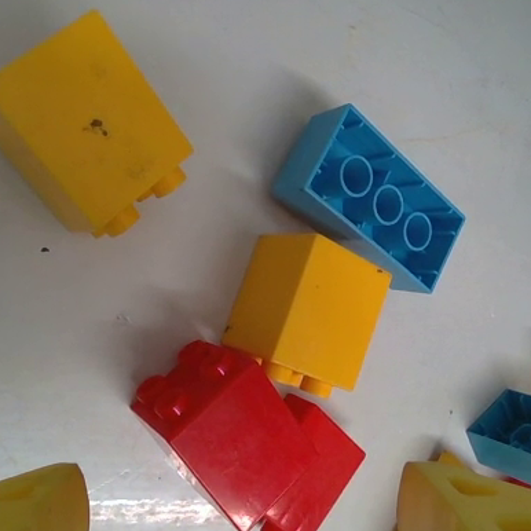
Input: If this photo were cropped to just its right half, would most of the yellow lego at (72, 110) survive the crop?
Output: No
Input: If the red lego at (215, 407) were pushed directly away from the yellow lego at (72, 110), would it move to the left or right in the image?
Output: Right
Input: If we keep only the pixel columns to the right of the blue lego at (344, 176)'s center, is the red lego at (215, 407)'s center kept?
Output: No
